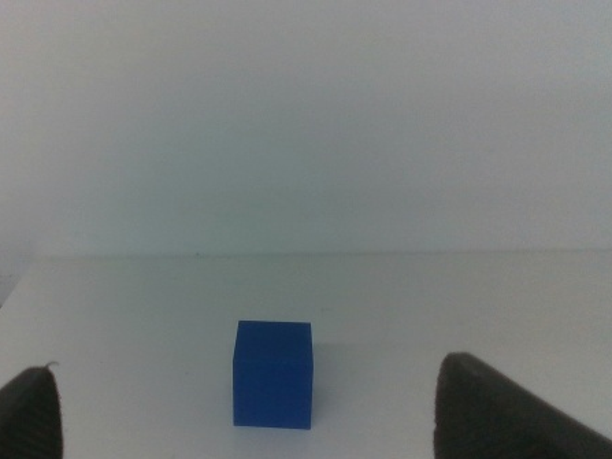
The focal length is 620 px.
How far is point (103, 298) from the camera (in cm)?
57.1
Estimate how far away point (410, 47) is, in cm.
56.2
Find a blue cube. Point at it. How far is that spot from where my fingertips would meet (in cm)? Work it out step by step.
Where the fingertips would meet: at (247, 408), depth ≈ 11.9 cm
Blue cube: at (274, 343), depth ≈ 40.1 cm
Ahead = object depth − fingertip depth = 40.1 − 11.9 = 28.2 cm
Right of the fingertips ≈ 2.7 cm
Down from the fingertips ≈ 3.1 cm
Distance = √(ahead² + right² + down²) = √(28.2² + 2.7² + 3.1²) = 28.5 cm
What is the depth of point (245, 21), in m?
0.55
